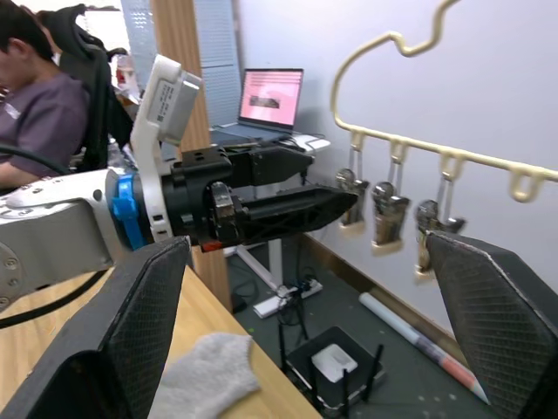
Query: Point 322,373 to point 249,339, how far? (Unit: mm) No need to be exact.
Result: 703 millimetres.
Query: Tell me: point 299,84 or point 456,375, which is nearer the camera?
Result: Point 456,375.
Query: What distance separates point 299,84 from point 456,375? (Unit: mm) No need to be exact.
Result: 1107 millimetres.
